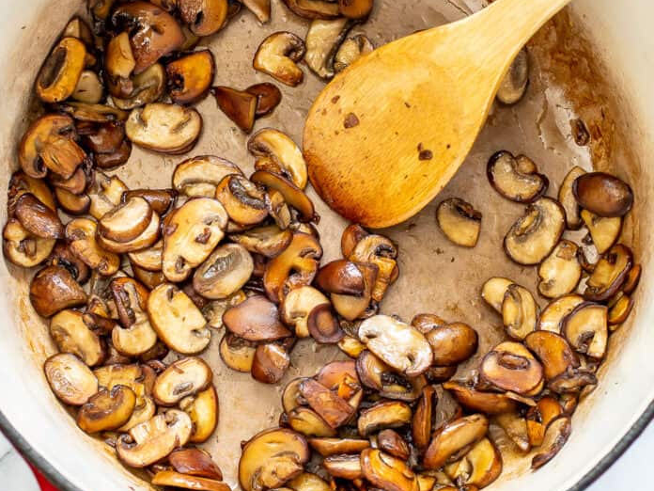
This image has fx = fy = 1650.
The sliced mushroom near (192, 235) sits 0.619 m from the camera.
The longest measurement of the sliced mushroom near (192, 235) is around 0.034 m.
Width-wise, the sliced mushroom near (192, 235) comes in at 0.021 m.
